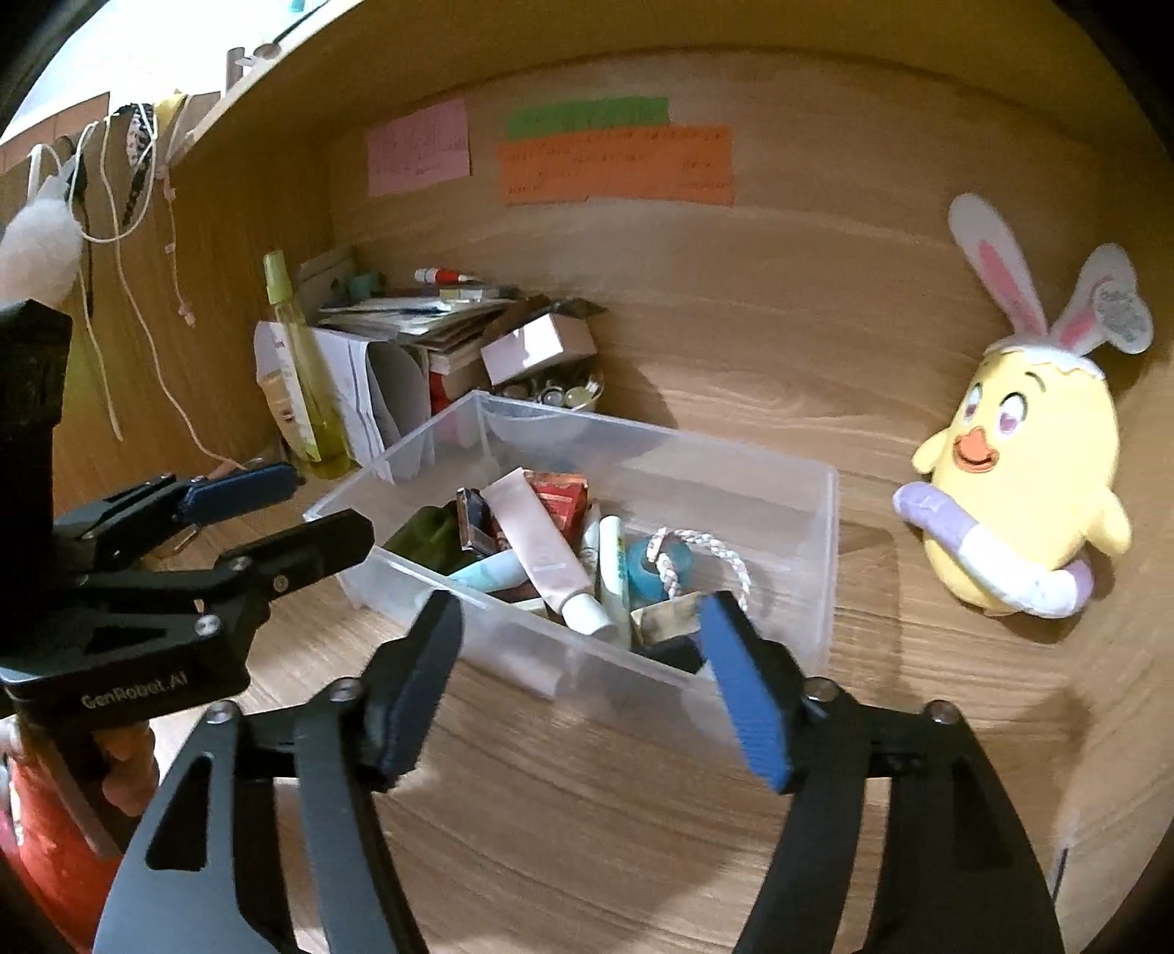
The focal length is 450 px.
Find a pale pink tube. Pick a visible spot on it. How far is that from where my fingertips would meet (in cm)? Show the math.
Where the fingertips would meet: pixel (582, 610), depth ≈ 12.9 cm
Pale pink tube: pixel (548, 558), depth ≈ 24.5 cm
Forward = object depth - fingertip depth = 24.5 - 12.9 = 11.6 cm
Right of the fingertips ≈ -1.8 cm
Down from the fingertips ≈ 0.3 cm
Distance = √(forward² + right² + down²) = √(11.6² + (-1.8)² + 0.3²) = 11.7 cm
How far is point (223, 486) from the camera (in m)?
0.148
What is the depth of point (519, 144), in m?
0.312
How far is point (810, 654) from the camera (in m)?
0.145
